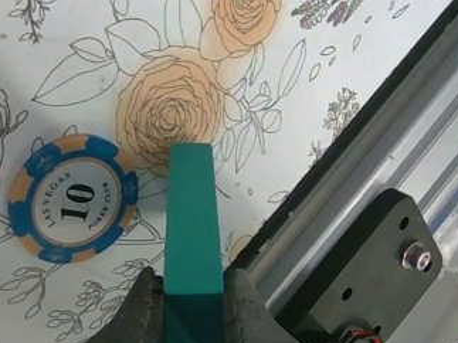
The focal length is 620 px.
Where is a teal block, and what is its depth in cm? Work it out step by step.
Pixel: (194, 330)
Edges: (164, 261), (219, 259)
Span in pixels = sqrt((219 - 164)^2 + (261 - 259)^2) = 55 px
Actual span: about 1.3 cm
Depth = focal length * actual span / span in pixels = 620 * 1.3 / 55 = 14.7 cm
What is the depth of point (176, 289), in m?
0.13
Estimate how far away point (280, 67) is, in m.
0.21
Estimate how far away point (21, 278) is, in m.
0.18
